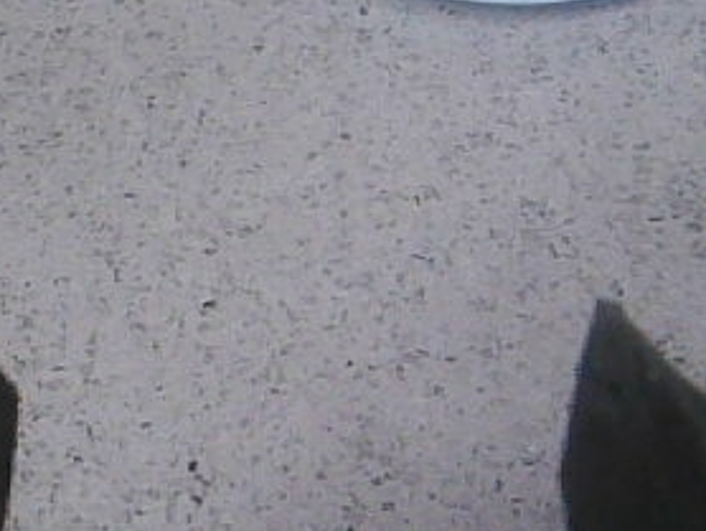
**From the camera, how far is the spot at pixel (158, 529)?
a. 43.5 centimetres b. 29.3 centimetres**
b

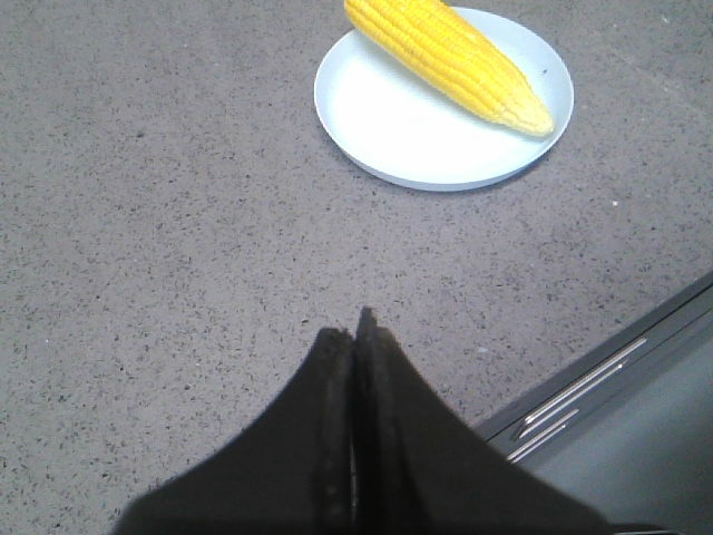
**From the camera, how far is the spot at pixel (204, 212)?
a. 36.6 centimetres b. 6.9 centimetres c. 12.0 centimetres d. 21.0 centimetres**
a

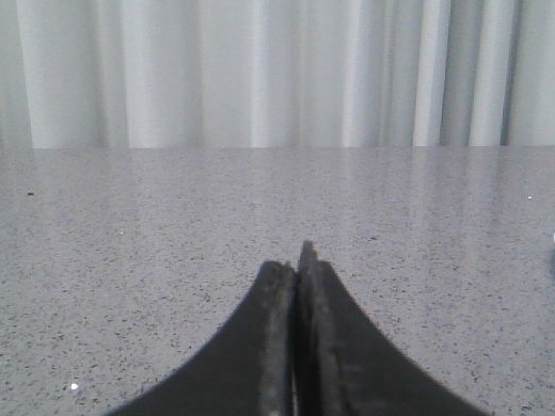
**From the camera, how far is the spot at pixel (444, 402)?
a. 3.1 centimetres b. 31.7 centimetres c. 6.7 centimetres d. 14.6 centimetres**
c

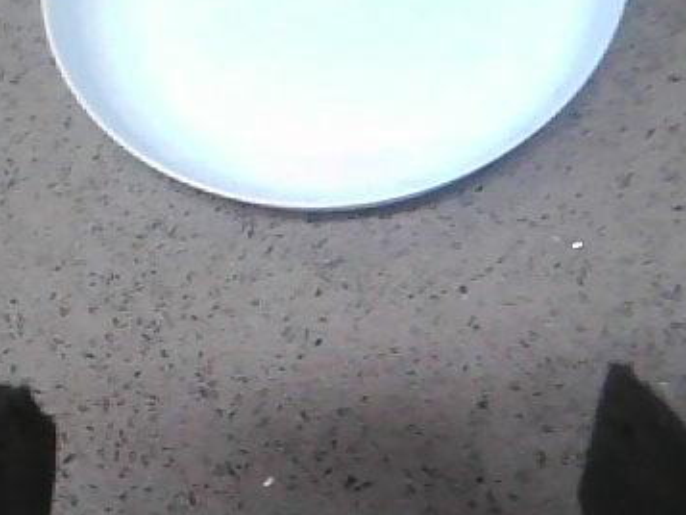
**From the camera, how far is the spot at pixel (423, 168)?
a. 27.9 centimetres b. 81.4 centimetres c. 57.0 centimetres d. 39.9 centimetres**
a

